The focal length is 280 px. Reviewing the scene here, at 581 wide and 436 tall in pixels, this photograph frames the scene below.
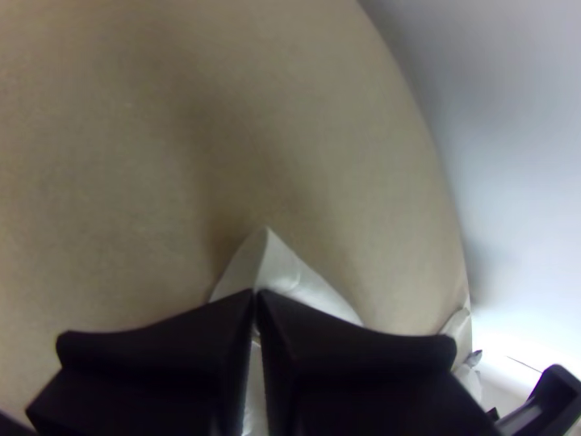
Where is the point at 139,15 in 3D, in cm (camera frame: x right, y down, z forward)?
(-6.3, -9.1, 8.5)

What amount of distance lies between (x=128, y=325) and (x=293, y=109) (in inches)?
5.44

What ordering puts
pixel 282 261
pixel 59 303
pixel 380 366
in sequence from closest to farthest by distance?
pixel 380 366 → pixel 59 303 → pixel 282 261

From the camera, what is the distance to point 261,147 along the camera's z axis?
0.134 meters

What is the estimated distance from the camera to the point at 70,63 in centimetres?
7.4

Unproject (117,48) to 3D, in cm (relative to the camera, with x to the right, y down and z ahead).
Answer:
(-7.0, -7.3, 8.4)

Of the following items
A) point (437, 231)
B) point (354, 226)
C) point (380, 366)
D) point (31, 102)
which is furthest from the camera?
point (437, 231)

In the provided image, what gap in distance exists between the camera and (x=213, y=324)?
0.063 metres

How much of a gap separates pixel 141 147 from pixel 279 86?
7.5cm

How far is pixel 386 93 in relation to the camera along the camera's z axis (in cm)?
18.3

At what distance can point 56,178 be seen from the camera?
8.1cm

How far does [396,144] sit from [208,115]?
14.5 centimetres

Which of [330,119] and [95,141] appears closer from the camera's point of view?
[95,141]

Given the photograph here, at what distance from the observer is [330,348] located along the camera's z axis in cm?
4.9

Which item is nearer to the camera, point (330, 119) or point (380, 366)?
point (380, 366)

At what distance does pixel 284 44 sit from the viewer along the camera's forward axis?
130 mm

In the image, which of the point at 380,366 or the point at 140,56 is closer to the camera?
the point at 380,366

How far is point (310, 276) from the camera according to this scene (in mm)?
166

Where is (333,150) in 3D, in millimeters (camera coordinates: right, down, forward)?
(26, -40, 161)

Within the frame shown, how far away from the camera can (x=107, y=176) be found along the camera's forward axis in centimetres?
9.5

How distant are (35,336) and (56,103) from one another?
0.107m

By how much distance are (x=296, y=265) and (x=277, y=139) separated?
70mm

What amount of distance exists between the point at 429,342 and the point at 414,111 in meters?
0.216
